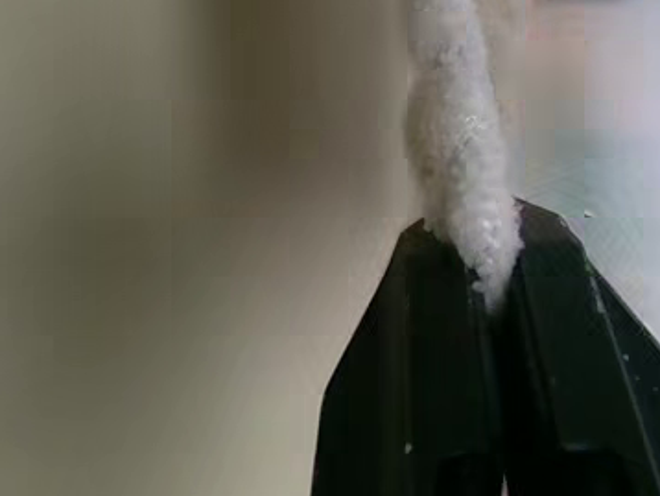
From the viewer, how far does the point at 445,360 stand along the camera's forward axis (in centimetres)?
6.4

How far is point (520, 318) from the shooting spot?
66mm

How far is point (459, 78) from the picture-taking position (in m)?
0.08

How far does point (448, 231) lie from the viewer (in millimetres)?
73

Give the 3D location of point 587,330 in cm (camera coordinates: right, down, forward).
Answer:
(2.3, 0.7, 6.4)

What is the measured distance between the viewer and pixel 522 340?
0.07 meters

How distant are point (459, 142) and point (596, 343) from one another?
2.6 cm

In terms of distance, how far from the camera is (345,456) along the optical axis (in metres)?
0.06

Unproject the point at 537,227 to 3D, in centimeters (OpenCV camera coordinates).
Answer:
(2.1, -0.2, 7.3)

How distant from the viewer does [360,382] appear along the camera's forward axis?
0.07 meters

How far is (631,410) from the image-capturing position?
0.197 feet

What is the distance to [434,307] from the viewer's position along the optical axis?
0.223 feet

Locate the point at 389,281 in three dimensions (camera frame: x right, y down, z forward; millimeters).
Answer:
(6, 3, 72)
